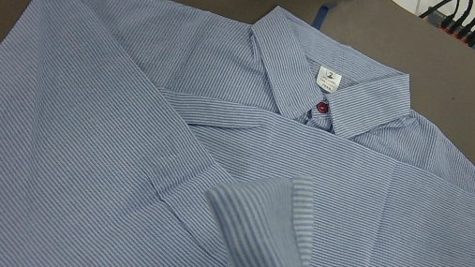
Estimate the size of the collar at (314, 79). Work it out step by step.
Physical size ≈ 15.9 cm
Edges: (260, 50), (391, 120)
Size in the image = √((391 − 260)² + (120 − 50)²) = 149 px
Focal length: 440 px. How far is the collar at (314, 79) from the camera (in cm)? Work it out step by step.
Distance from the camera = focal length × physical size ÷ size in the image = 440 × 15.9 ÷ 149 = 47.0 cm
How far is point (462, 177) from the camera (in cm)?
48.7
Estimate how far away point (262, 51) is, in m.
0.435
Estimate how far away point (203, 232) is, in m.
0.378
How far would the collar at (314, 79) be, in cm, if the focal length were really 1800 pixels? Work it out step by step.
Distance from the camera = focal length × physical size ÷ size in the image = 1800 × 15.9 ÷ 149 = 192.1 cm
